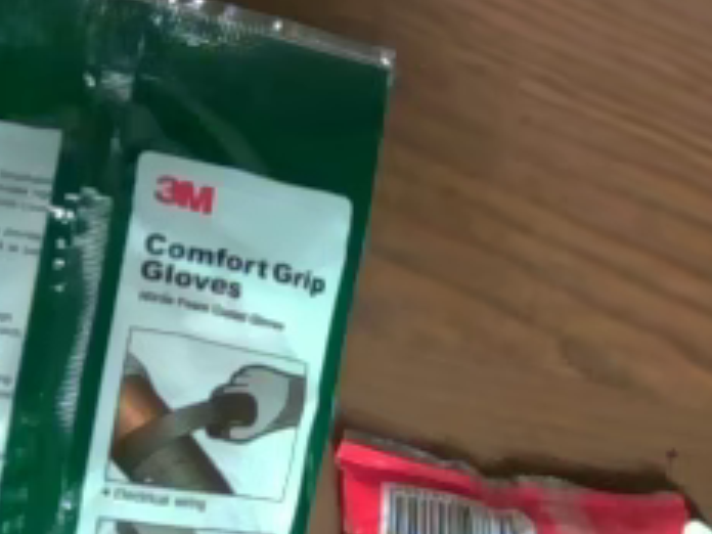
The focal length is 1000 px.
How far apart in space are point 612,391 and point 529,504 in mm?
60

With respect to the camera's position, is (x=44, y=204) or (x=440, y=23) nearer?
(x=44, y=204)

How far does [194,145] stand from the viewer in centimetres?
26.8

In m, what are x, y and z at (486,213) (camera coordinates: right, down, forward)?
(0.041, -0.016, 0.311)

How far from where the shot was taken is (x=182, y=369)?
0.837 feet

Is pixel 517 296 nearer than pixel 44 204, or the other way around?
pixel 44 204

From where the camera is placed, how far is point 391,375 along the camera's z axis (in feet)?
0.96

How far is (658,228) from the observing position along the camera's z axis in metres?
0.33

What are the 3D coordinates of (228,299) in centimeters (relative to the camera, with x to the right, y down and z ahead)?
(-3.3, 0.9, 26.3)

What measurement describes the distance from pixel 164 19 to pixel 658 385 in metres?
0.19

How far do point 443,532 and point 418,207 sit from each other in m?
0.10

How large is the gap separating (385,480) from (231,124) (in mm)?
105

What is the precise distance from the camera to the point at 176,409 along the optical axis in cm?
25.3

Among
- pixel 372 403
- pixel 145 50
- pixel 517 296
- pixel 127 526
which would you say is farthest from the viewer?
pixel 517 296

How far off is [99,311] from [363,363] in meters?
0.08

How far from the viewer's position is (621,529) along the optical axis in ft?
0.92

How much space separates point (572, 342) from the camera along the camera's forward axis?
1.035 ft

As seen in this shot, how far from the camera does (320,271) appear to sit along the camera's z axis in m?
0.28

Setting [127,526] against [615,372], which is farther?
[615,372]

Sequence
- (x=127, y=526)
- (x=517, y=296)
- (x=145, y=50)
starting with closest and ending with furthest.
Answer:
(x=127, y=526) < (x=145, y=50) < (x=517, y=296)

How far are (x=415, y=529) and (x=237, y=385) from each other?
60 mm

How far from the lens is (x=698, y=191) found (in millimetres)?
341

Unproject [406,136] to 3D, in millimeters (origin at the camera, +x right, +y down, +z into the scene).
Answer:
(16, -39, 305)
